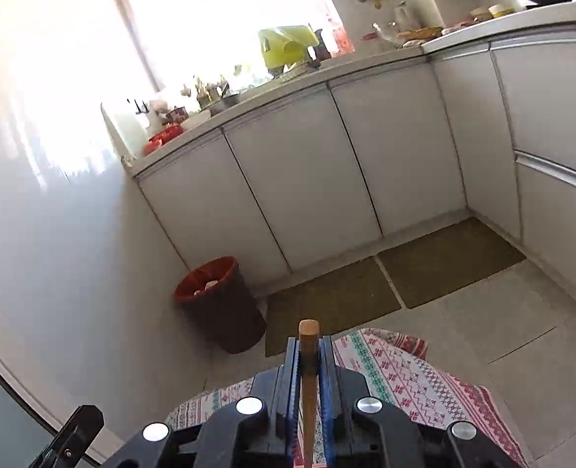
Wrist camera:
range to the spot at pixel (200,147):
1040 mm
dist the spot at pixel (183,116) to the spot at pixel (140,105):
278 mm
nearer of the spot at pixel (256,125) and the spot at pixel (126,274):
The spot at pixel (126,274)
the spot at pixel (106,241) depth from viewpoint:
804 mm
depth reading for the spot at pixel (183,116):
1510 mm
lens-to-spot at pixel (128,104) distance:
1175 mm
